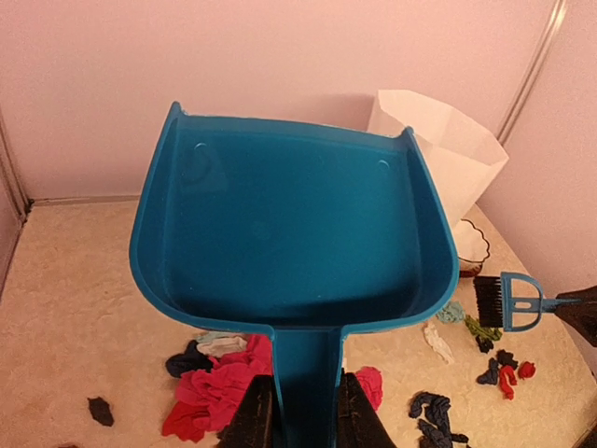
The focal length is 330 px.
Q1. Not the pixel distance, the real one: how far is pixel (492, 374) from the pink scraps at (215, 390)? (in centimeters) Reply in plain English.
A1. Looks like 44.9 centimeters.

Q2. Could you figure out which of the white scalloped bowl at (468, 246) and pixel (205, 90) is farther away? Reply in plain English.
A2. Looks like the white scalloped bowl at (468, 246).

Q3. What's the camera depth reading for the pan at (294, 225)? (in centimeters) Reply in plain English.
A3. That's 13.1 centimeters.

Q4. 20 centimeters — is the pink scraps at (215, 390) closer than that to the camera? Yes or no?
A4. no

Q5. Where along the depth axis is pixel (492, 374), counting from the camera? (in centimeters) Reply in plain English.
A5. Depth: 45.7 centimeters.

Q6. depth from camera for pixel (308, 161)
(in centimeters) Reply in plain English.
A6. 14.8 centimeters from the camera.

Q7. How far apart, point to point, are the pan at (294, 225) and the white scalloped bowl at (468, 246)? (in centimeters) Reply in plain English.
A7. It's about 66.5 centimeters.

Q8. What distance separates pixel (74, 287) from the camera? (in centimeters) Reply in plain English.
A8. Roughly 43.1 centimeters from the viewpoint.

